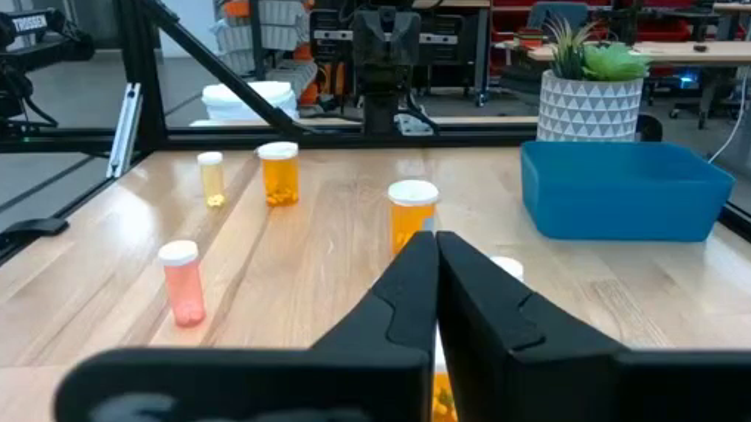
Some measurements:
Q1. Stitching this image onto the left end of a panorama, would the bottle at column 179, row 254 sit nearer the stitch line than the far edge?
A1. no

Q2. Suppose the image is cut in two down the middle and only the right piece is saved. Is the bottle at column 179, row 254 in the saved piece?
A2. no

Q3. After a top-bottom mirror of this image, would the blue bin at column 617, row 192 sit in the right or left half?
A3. right

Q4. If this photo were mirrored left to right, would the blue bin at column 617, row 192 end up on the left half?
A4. yes

